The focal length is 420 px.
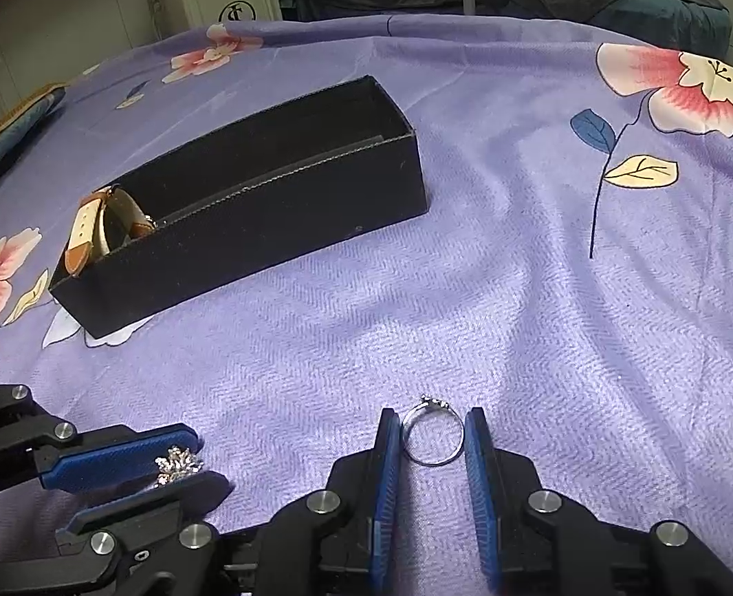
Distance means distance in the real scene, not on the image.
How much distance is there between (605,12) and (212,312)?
0.762 metres

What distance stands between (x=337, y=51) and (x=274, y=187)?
29.4 centimetres

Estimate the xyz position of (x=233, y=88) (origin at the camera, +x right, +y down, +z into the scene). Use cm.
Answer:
(-15.1, -22.5, 40.4)

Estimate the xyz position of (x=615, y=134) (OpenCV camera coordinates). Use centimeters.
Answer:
(14.1, -9.8, 20.2)

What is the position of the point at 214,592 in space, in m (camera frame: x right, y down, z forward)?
(-0.029, 0.051, 0.059)

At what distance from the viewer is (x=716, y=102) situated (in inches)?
7.13

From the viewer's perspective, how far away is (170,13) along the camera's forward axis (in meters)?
1.120

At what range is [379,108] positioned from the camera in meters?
0.239

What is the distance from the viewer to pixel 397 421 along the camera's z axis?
11.8 cm

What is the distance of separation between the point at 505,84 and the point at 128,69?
712 mm

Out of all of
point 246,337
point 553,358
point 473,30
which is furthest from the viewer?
point 473,30

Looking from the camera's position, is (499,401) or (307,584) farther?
(499,401)

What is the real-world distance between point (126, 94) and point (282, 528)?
679 mm

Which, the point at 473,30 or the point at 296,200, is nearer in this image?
the point at 296,200

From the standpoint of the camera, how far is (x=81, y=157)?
15.73 inches

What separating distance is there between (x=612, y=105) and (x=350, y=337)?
229 mm

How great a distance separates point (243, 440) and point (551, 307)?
0.370ft

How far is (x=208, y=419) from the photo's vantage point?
147 mm

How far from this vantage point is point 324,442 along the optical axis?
0.423 feet

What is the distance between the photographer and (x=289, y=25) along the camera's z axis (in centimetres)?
45.2

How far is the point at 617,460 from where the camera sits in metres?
0.090

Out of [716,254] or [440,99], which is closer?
[716,254]

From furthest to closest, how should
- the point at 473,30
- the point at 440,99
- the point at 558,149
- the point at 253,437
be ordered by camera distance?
the point at 473,30 > the point at 440,99 > the point at 558,149 > the point at 253,437
